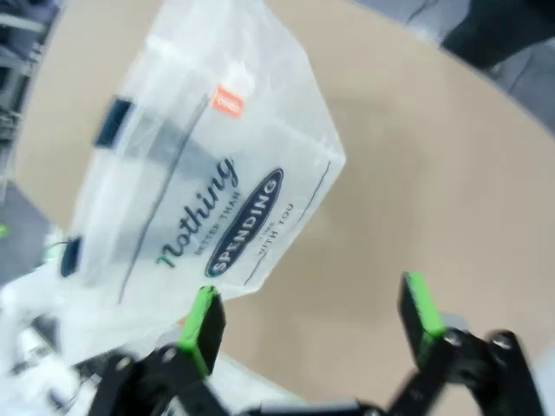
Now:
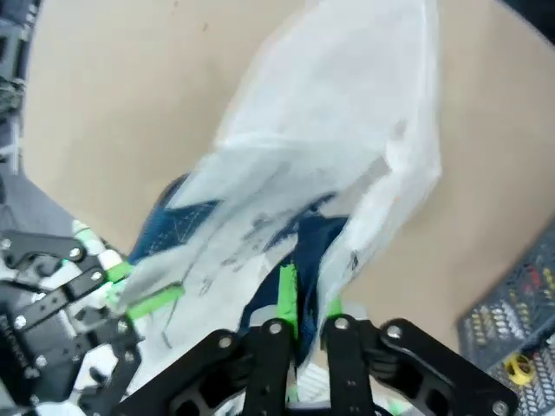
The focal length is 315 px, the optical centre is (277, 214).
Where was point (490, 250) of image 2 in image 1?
[410, 243]
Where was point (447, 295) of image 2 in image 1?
[373, 293]
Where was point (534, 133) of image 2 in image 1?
[439, 130]
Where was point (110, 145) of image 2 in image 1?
[89, 152]
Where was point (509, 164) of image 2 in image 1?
[417, 159]
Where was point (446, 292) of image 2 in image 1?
[371, 289]
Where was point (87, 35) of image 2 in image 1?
[84, 60]
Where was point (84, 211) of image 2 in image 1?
[58, 213]
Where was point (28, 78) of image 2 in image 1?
[31, 92]
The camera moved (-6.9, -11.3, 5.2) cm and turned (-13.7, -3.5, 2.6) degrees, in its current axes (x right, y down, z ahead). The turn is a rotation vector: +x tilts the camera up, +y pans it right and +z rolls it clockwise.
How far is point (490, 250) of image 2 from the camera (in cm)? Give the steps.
Same point in image 1: (410, 243)
Lens distortion: too large to triangulate
Depth ≈ 34.7 cm
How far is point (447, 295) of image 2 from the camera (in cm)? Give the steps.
Same point in image 1: (373, 293)
Lens distortion: too large to triangulate
Depth ≈ 39.2 cm
